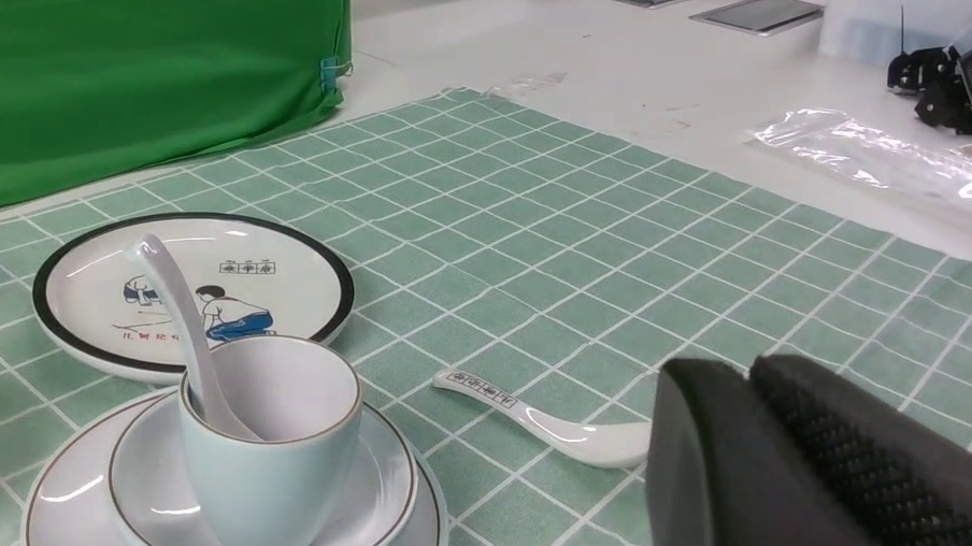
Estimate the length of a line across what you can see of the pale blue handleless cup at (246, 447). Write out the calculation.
Physical span ≈ 6.8 cm
Edges: (183, 447), (356, 447)
Apparent span = 356 − 183 = 173 px
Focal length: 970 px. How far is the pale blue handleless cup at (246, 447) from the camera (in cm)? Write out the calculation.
Depth = focal length × physical span / apparent span = 970 × 6.8 / 173 = 38.1 cm
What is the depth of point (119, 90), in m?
0.758
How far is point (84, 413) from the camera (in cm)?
50.7
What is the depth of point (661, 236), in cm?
76.6
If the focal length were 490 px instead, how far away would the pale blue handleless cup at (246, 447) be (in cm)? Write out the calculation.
Depth = focal length × physical span / apparent span = 490 × 6.8 / 173 = 19.3 cm
